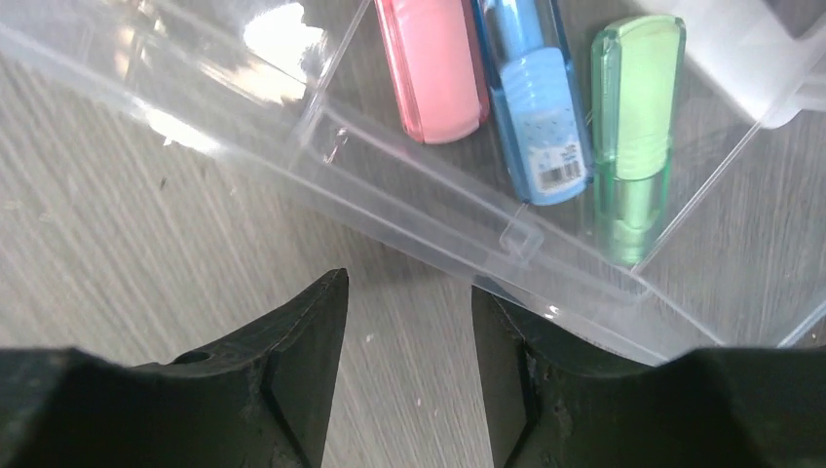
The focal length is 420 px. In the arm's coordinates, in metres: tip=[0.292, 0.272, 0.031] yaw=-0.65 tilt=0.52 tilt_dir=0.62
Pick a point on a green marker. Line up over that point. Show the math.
Green marker: at (638, 48)
Spot straight below the gripper: (400, 262)
Offset right in the image ≈ 0.070 m
Offset up in the image ≈ 0.077 m
Image right, in the arm's axes = (cos(yaw), sin(yaw)) = (cos(-0.65), sin(-0.65)) = (0.796, -0.605)
Image up, in the arm's axes = (-sin(yaw), cos(yaw)) = (0.605, 0.796)
Move = offset right · image right + offset up · image up = 0.070 · (0.796, -0.605) + 0.077 · (0.605, 0.796) = (0.102, 0.019) m
New position = tip + move = (0.292, 0.272) + (0.102, 0.019) = (0.394, 0.291) m
Distance to move = √(0.102² + 0.019²) = 0.104 m
Lined up before the move (within 0.02 m)? 0.104 ≥ 0.02, so no
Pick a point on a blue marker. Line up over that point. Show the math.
Blue marker: at (529, 67)
Spot straight below the gripper: (400, 262)
Offset right in the image ≈ 0.035 m
Offset up in the image ≈ 0.072 m
Image right, in the arm's axes = (cos(yaw), sin(yaw)) = (cos(-0.65), sin(-0.65)) = (0.796, -0.605)
Image up, in the arm's axes = (-sin(yaw), cos(yaw)) = (0.605, 0.796)
Move = offset right · image right + offset up · image up = 0.035 · (0.796, -0.605) + 0.072 · (0.605, 0.796) = (0.071, 0.036) m
New position = tip + move = (0.292, 0.272) + (0.071, 0.036) = (0.363, 0.308) m
Distance to move = √(0.071² + 0.036²) = 0.080 m
Lined up before the move (within 0.02 m)? 0.080 ≥ 0.02, so no
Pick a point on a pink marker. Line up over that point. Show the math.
Pink marker: at (429, 29)
Spot straight below the gripper: (400, 262)
Offset right in the image ≈ 0.005 m
Offset up in the image ≈ 0.081 m
Image right, in the arm's axes = (cos(yaw), sin(yaw)) = (cos(-0.65), sin(-0.65)) = (0.796, -0.605)
Image up, in the arm's axes = (-sin(yaw), cos(yaw)) = (0.605, 0.796)
Move = offset right · image right + offset up · image up = 0.005 · (0.796, -0.605) + 0.081 · (0.605, 0.796) = (0.053, 0.061) m
New position = tip + move = (0.292, 0.272) + (0.053, 0.061) = (0.345, 0.333) m
Distance to move = √(0.053² + 0.061²) = 0.081 m
Lined up before the move (within 0.02 m)? 0.081 ≥ 0.02, so no
